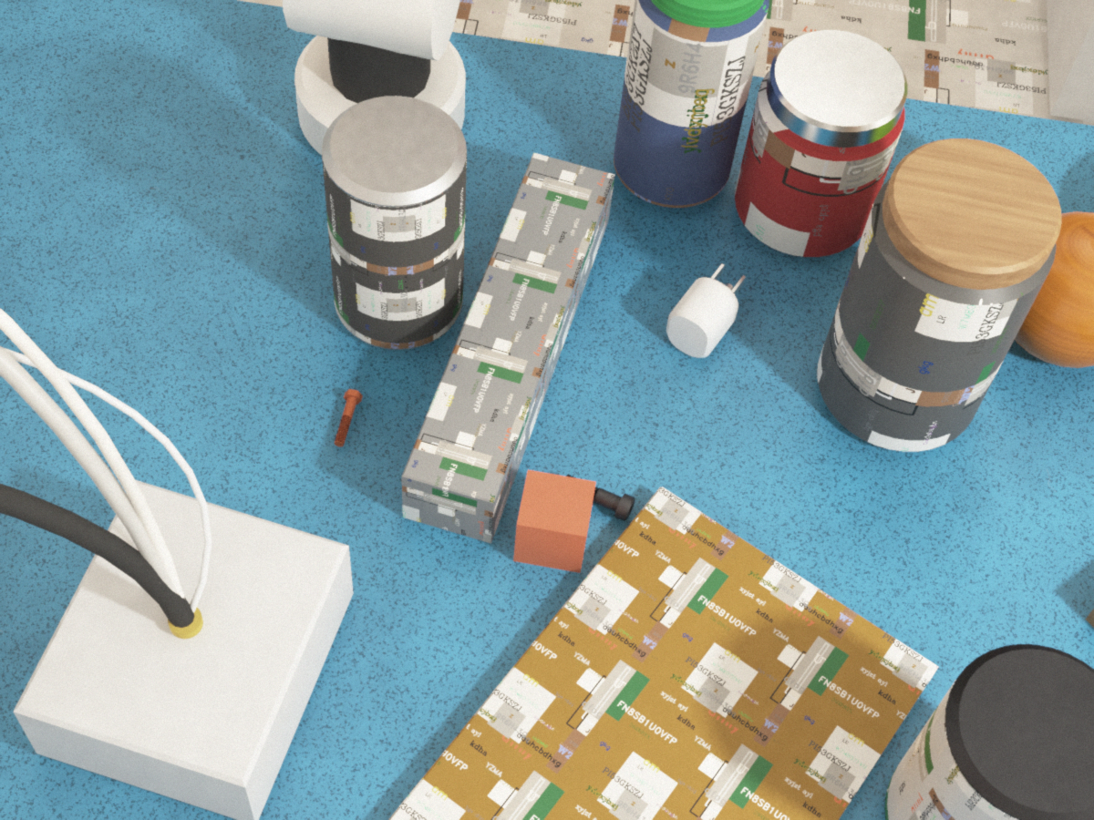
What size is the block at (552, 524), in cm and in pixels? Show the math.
Actual span ≈ 4.4 cm
Edges: (545, 565), (561, 476)
Span in the image = √((561 - 545)² + (565 - 476)²) = 90 px
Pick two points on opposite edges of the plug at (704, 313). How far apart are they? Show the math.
Actual span ≈ 4.1 cm
Edges: (679, 348), (727, 283)
Span in the image = √((727 - 679)² + (348 - 283)²) = 81 px
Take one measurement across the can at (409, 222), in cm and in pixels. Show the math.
Actual span ≈ 6.4 cm
Edges: (327, 222), (464, 222)
Span in the image = 464 - 327 = 137 px
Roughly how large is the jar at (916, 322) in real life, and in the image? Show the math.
Actual span ≈ 16.0 cm
Edges: (858, 436), (1007, 148)
Span in the image = √((1007 - 858)² + (436 - 148)²) = 324 px
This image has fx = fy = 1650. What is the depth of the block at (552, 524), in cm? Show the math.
Depth = focal length · actual span / span in the image = 1650 · 4.4 / 90 = 80.7 cm
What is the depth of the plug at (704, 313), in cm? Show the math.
Depth = focal length · actual span / span in the image = 1650 · 4.1 / 81 = 83.5 cm
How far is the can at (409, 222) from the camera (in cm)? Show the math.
Depth = focal length · actual span / span in the image = 1650 · 6.4 / 137 = 77.1 cm
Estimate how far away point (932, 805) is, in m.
0.659
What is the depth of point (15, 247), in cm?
86.0
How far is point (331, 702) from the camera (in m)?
0.736
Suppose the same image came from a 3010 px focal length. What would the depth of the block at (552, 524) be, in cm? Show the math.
Depth = focal length · actual span / span in the image = 3010 · 4.4 / 90 = 147.2 cm
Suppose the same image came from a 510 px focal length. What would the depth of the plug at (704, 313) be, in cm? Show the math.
Depth = focal length · actual span / span in the image = 510 · 4.1 / 81 = 25.8 cm
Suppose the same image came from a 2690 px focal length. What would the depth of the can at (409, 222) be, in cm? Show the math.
Depth = focal length · actual span / span in the image = 2690 · 6.4 / 137 = 125.7 cm
